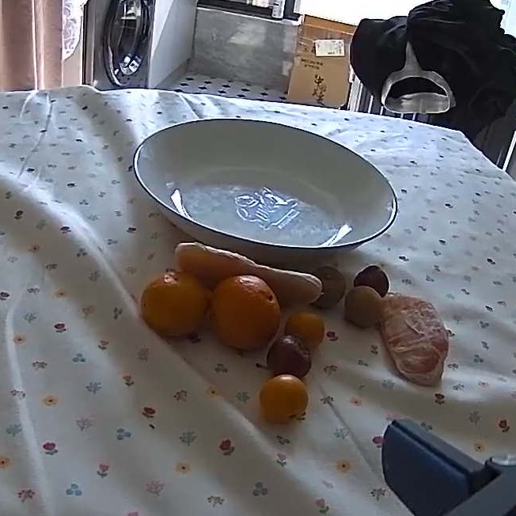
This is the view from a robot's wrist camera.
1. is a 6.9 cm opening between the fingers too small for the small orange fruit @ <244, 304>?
nope
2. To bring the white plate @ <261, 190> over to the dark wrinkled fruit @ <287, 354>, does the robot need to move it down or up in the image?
down
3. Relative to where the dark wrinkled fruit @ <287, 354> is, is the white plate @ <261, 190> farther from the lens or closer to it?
farther
